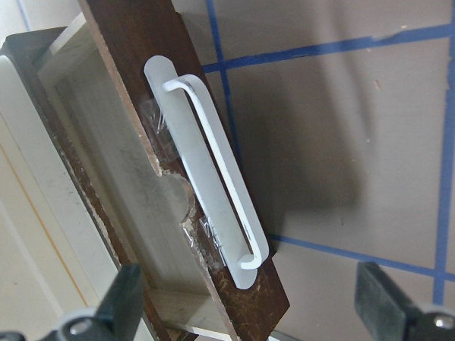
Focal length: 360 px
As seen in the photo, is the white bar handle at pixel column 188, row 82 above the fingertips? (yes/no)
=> yes
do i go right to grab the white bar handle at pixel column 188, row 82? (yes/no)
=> no
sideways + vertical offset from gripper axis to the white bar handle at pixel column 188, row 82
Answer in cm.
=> 3.7 centimeters left; 8.6 centimeters up
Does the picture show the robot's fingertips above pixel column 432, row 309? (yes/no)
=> yes
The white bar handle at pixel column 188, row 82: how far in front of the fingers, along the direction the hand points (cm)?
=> approx. 10.7 centimeters
